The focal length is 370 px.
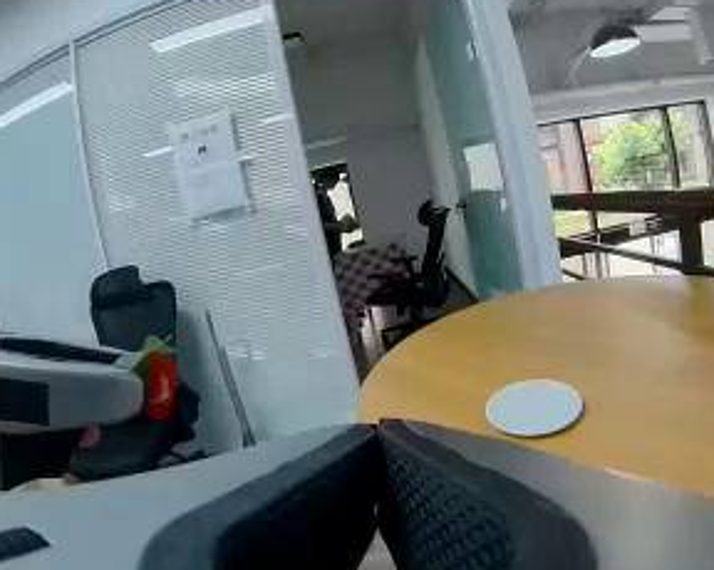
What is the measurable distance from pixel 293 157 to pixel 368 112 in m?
2.962

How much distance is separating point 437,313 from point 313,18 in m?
3.251

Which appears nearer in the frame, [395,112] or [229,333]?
[229,333]

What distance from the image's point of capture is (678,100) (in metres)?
4.023

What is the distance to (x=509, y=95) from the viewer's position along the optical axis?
1.440 meters

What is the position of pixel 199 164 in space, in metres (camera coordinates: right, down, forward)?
(-0.732, -0.539, 1.609)

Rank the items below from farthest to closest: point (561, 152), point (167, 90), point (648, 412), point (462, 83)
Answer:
point (561, 152), point (462, 83), point (167, 90), point (648, 412)

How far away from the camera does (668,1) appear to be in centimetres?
237.1

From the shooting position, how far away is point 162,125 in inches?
62.43

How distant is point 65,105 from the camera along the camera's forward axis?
1600mm

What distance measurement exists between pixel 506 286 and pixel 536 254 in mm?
344

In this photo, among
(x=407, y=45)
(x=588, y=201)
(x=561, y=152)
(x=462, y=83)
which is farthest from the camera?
(x=561, y=152)

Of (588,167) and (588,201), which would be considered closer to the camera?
(588,201)

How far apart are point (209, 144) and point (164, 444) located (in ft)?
4.213

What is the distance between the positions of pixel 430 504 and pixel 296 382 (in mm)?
1802

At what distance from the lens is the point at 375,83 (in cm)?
403.6

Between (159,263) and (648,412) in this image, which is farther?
(159,263)

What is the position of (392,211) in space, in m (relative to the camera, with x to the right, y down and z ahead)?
(0.429, -0.877, 4.417)

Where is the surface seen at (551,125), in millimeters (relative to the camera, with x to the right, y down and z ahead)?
(2648, -2143, 4403)

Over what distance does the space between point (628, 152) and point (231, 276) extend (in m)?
5.696

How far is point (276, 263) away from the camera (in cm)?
169.0

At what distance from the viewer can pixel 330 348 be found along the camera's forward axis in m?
1.764

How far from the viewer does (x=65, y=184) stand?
169.6cm
